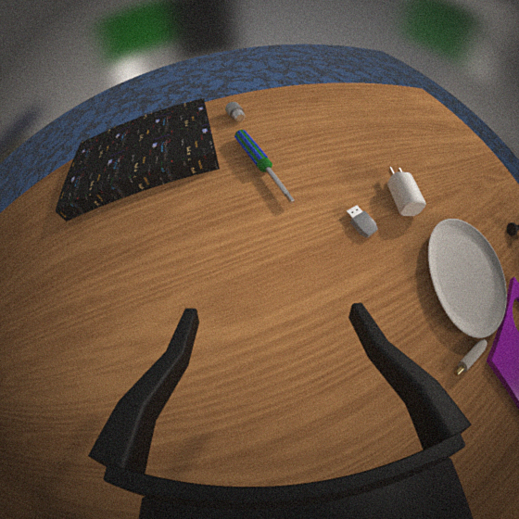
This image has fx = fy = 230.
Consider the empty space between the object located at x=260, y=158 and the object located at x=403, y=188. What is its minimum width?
0.105 m.
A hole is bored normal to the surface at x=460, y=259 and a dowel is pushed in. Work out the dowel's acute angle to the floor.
90°.
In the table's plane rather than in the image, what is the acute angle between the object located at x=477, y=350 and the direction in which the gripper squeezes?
21°.
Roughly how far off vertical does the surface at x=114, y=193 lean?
0°.
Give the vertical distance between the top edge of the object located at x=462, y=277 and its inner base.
0.008 m.
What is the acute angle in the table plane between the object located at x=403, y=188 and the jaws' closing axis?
88°.
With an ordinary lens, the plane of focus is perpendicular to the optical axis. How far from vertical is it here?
65°.
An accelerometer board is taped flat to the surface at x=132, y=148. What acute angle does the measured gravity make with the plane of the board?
90°.
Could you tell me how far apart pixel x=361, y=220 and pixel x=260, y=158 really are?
0.114 m.
